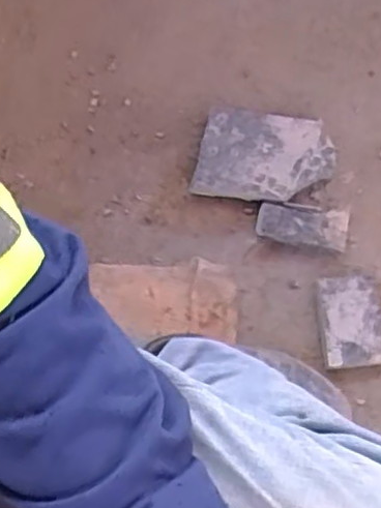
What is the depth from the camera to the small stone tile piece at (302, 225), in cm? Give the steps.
Opposite edges: (255, 221), (348, 233)
Actual size across the view ≈ 12.3 cm
Size in pixels = sqrt((348 - 255)^2 + (233 - 221)^2) = 94 px
Focal length ≈ 680 px
Depth = focal length * actual size / size in pixels = 680 * 12.3 / 94 = 89.0 cm
